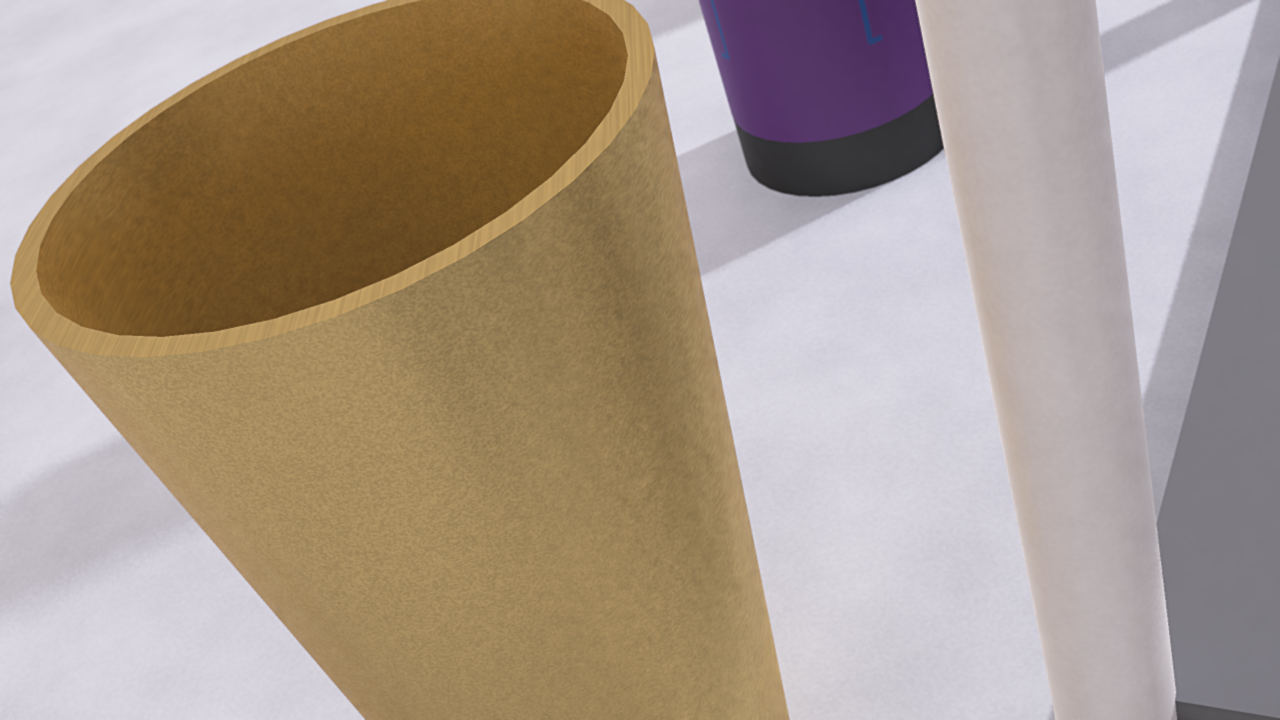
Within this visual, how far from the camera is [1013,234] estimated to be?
0.468 ft

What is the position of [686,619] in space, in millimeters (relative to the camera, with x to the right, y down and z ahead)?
(6, 32, 179)

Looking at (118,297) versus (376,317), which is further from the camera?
(118,297)

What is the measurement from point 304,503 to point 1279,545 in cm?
13.7

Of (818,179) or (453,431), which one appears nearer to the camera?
(453,431)

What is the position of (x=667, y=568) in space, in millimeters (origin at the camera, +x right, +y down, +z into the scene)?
(3, 25, 172)

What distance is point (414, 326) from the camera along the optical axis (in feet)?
0.443

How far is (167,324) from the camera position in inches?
7.24

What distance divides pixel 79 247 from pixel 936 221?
19.6 centimetres

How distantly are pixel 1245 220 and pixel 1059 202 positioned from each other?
142mm

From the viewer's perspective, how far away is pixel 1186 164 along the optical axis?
1.005 ft

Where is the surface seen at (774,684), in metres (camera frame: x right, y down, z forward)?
(0.019, 0.047, 0.209)

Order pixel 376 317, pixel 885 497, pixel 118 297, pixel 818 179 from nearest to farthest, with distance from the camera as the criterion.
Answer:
pixel 376 317
pixel 118 297
pixel 885 497
pixel 818 179

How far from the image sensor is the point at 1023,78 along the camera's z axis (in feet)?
0.432

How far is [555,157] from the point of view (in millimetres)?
195

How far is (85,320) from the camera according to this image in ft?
0.542

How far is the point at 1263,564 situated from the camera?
0.666ft

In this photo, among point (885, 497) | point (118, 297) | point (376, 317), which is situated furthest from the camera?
point (885, 497)

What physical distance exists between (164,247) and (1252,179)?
19.6 centimetres

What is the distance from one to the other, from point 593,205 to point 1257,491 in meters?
0.124

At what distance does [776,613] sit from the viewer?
0.794 feet

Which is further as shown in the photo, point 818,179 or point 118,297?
point 818,179

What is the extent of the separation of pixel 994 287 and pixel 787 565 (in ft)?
0.361
